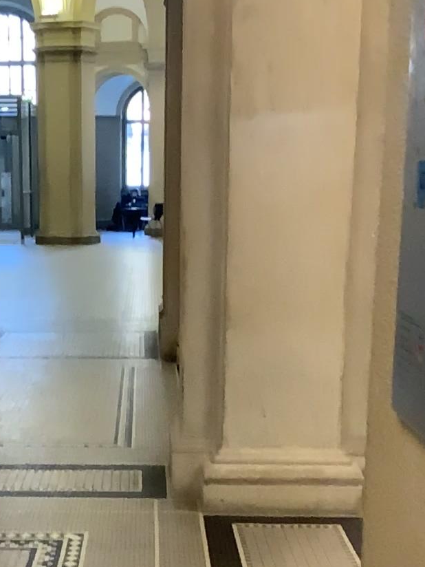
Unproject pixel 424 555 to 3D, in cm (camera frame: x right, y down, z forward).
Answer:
(26, 33, 135)

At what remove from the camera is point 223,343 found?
191 inches

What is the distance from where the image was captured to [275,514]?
4.81 meters

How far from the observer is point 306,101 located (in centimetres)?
485

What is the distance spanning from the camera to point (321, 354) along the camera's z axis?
5024 millimetres

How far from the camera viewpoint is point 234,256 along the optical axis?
4.84 m

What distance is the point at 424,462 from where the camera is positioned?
4.44 ft

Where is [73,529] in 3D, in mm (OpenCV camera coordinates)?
(-575, 1029, 4500)

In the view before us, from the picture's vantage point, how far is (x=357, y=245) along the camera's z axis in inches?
199

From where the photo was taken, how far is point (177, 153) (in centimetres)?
504

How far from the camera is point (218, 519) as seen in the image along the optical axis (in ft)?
15.6
